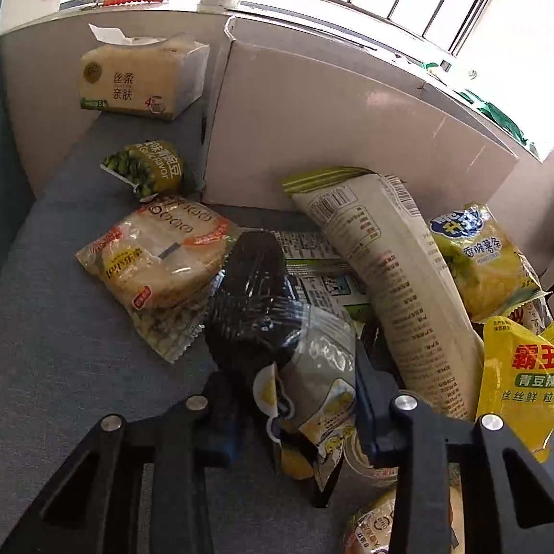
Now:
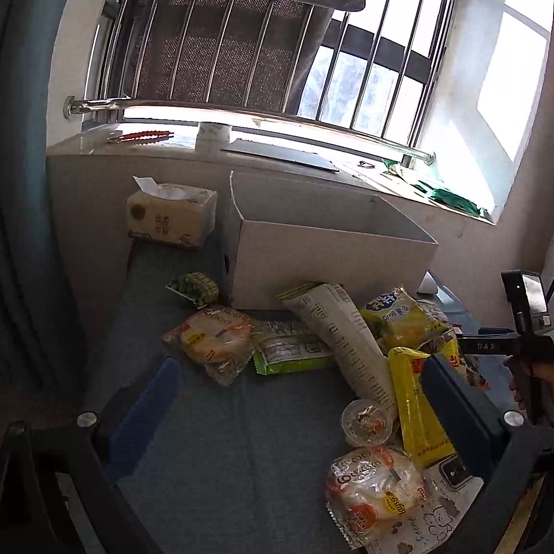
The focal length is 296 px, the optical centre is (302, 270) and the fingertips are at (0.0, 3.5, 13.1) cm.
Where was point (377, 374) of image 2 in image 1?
[456, 362]
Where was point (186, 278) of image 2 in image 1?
[131, 150]
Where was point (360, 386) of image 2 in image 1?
[420, 378]
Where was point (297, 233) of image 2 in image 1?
[326, 76]
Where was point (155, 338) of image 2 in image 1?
[69, 255]
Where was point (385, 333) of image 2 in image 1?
[462, 278]
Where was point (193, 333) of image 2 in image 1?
[122, 248]
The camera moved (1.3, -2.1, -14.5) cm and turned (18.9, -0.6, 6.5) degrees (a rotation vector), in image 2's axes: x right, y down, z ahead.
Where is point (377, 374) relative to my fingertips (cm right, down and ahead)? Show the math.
Same point in image 1: (456, 362)
Lens distortion: noticeable, but triangulation still works here
Corrected for the turn = (456, 362) rotated by (-18.9, 0.6, -6.5) degrees = (504, 464)
Shift in x = 504 - 377 = 127 px
Pixels from centre = 504 - 302 = 202 px
Depth = (focal length × move right - pixels from centre × move ahead) / shift = (296 × 1.3 - 202 × (-14.5)) / 127 = (384.8 - (-2929)) / 127 = 3313.8 / 127 = 26.1 cm
Right of the camera ≈ 7.1 cm
Down from the camera ≈ 9.8 cm
From the fingertips = (right, down, depth) - fingertips = (7.1, 9.8, 26.1) - (0.0, 3.5, 13.1) = (7.1, 6.3, 13.0) cm
Between the fingers? no
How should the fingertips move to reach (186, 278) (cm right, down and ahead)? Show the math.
Same point in image 1: (131, 150)
Lens distortion: too large to triangulate
Depth by eye ≈ 33.3 cm
Right of the camera ≈ -13.7 cm
Down from the camera ≈ 1.0 cm
From the fingertips = (right, down, depth) - fingertips = (-13.7, 1.0, 33.3) - (0.0, 3.5, 13.1) = (-13.7, -2.5, 20.2) cm
Between the fingers? no
